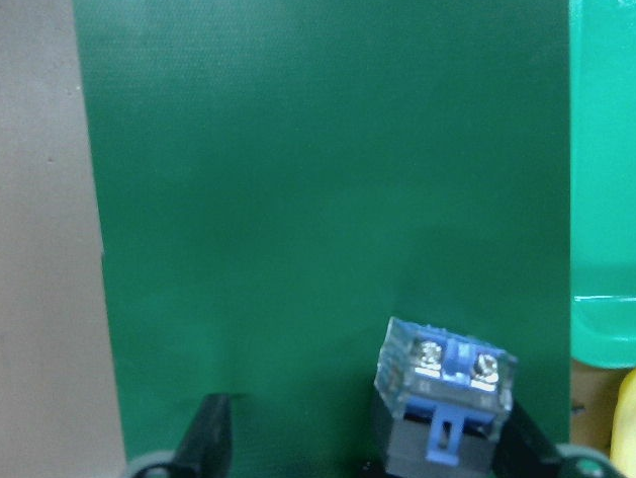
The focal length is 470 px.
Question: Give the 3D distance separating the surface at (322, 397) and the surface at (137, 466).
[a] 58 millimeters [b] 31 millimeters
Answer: a

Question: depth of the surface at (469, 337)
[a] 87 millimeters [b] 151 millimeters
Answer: b

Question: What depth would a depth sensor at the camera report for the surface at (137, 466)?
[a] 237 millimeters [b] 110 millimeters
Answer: b

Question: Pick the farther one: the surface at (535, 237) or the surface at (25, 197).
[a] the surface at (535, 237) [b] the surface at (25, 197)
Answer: b

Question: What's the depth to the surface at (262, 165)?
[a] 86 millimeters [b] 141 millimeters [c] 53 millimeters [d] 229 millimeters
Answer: b

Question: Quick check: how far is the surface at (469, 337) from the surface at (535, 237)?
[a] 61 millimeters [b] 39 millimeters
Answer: b

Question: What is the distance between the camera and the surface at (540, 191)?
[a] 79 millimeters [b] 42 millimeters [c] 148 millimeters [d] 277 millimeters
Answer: c

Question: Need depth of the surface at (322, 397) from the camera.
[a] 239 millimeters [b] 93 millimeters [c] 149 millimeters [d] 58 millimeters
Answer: c

